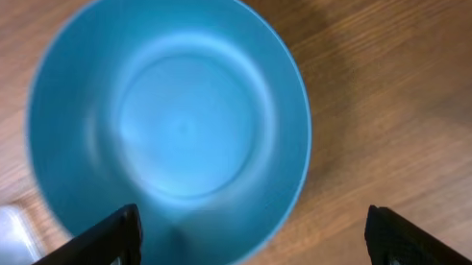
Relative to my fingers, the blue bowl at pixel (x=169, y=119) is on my left.
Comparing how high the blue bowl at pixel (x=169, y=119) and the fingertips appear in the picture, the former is higher.
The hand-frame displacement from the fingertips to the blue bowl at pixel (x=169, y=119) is 0.078 m to the left, 0.048 m down and 0.160 m forward.
